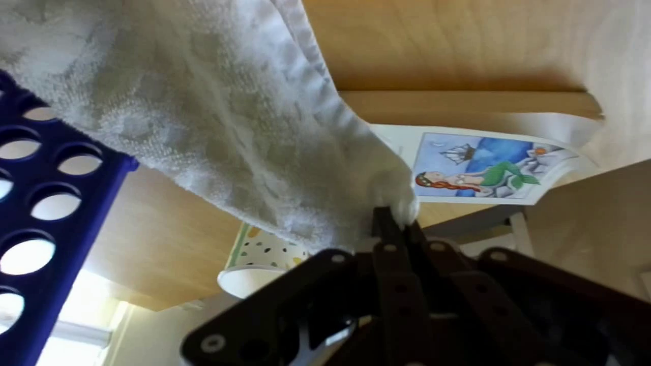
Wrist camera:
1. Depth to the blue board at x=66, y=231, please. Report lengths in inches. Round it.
8 inches
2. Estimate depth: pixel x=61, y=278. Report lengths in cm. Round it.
20 centimetres
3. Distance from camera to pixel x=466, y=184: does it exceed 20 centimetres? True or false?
true
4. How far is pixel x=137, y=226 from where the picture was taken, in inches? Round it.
21 inches
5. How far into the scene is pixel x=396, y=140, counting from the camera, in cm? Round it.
31 centimetres
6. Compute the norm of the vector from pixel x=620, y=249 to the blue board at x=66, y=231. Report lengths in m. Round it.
1.17 metres
